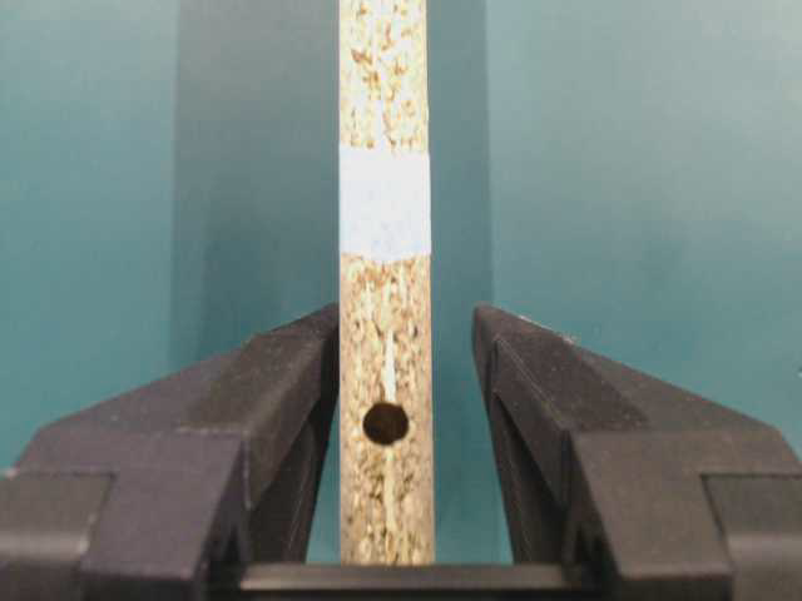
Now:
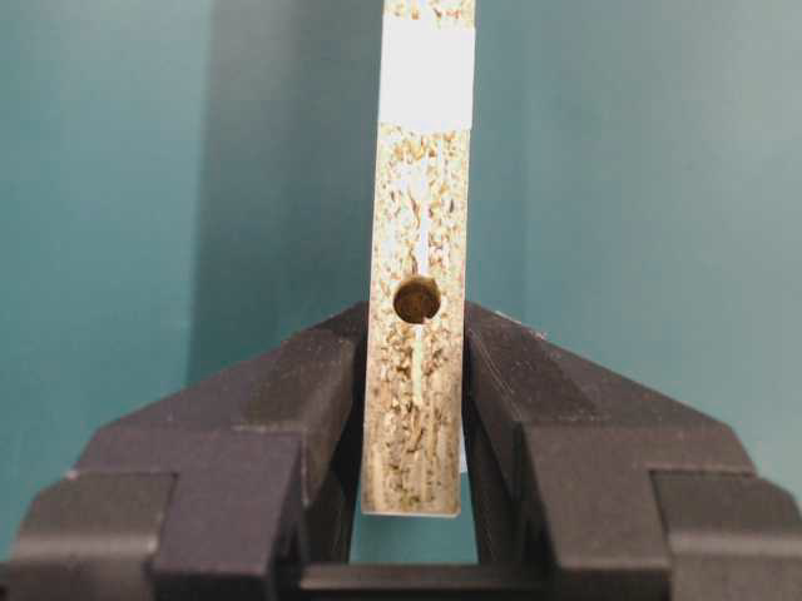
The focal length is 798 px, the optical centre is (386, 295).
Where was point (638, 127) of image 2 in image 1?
[602, 212]
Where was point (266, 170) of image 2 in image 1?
[240, 273]
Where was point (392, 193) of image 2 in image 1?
[357, 321]
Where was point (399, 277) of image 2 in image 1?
[367, 407]
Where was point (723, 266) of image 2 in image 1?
[690, 345]
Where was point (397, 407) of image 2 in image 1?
[370, 537]
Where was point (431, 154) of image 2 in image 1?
[393, 281]
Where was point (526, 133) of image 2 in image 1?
[493, 223]
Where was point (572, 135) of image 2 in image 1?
[537, 223]
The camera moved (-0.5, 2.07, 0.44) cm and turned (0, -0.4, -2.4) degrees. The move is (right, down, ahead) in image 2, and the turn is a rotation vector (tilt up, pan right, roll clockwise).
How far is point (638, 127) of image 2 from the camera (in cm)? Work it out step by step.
Same point in image 1: (602, 212)
Lens distortion: small
With the camera's turn undone = (602, 212) rotated by (0, 0.4, 2.4) degrees = (611, 221)
Parallax in y = 221 - 127 = 94 px
Pixels from centre = 221 - 295 = -74 px
Depth = (focal length · move down - pixels from centre · move ahead) / parallax = (798 · 2.07 - (-74) · 0.44) / 94 = (1651.86 - (-32.56)) / 94 = 1684.42 / 94 = 17.9 cm
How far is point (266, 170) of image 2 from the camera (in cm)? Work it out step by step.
Same point in image 1: (240, 273)
Lens distortion: small
With the camera's turn undone = (240, 273) rotated by (0, 0.4, 2.4) degrees = (247, 267)
Parallax in y = 267 - 170 = 97 px
Pixels from centre = 267 - 295 = -28 px
Depth = (focal length · move down - pixels from centre · move ahead) / parallax = (798 · 2.07 - (-28) · 0.44) / 97 = (1651.86 - (-12.32)) / 97 = 1664.18 / 97 = 17.2 cm
